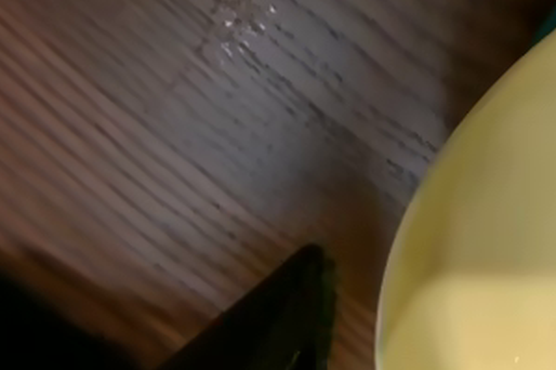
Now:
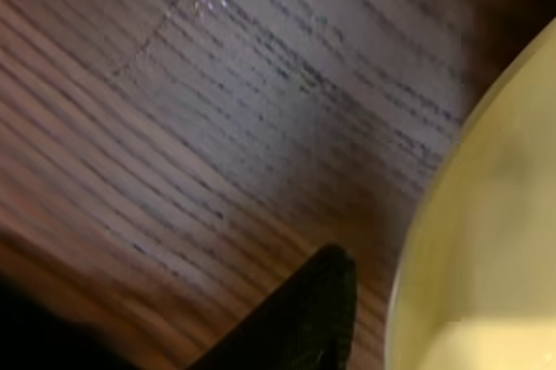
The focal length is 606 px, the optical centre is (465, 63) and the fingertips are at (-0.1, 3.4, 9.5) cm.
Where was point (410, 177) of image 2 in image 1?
[398, 199]
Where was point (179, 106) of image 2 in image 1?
[199, 139]
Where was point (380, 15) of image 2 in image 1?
[373, 62]
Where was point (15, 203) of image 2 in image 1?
[49, 225]
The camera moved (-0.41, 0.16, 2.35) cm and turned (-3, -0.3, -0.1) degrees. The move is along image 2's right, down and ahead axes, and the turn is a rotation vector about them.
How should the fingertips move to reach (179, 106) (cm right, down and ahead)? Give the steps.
Same point in image 1: (199, 139)
Lens distortion: small
Corrected for the turn = (199, 139) rotated by (3, 0.3, 0.1) degrees = (204, 106)
Shift in x = 204 - 179 = 25 px
Pixels from centre = 204 - 465 = -261 px
Depth = (focal length * move right - pixels from centre * move ahead) / shift = (606 * (-0.41) - (-261) * 2.35) / 25 = (-248.46 - (-613.35)) / 25 = 364.89 / 25 = 14.6 cm
Right of the camera = (x - centre x) * depth / focal length = (179 - 465) * 14.6 / 606 = -6.9 cm
Down from the camera = (y - centre y) * depth / focal length = (106 - 63) * 14.6 / 606 = 1.0 cm
From the fingertips = (right, down, depth) - fingertips = (-6.9, 1.0, 14.6) - (-0.1, 3.4, 9.5) = (-6.8, -2.4, 5.1) cm
Is that point where the fingertips would close? no
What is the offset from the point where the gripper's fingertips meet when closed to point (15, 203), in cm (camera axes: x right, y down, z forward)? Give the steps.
Same point in image 1: (49, 225)
Lens distortion: small
Corrected for the turn = (49, 225) rotated by (3, 0.3, 0.1) degrees = (59, 190)
Shift in x = 59 - 15 = 44 px
Pixels from centre = 59 - 465 = -406 px
Depth = (focal length * move right - pixels from centre * move ahead) / shift = (606 * (-0.41) - (-406) * 2.35) / 44 = (-248.46 - (-954.1)) / 44 = 705.64 / 44 = 16.0 cm
Right of the camera: about -12.0 cm
Down from the camera: about 3.8 cm
From the fingertips = (right, down, depth) - fingertips = (-12.0, 3.8, 16.0) - (-0.1, 3.4, 9.5) = (-11.9, 0.4, 6.5) cm
Is that point where the fingertips would close? no
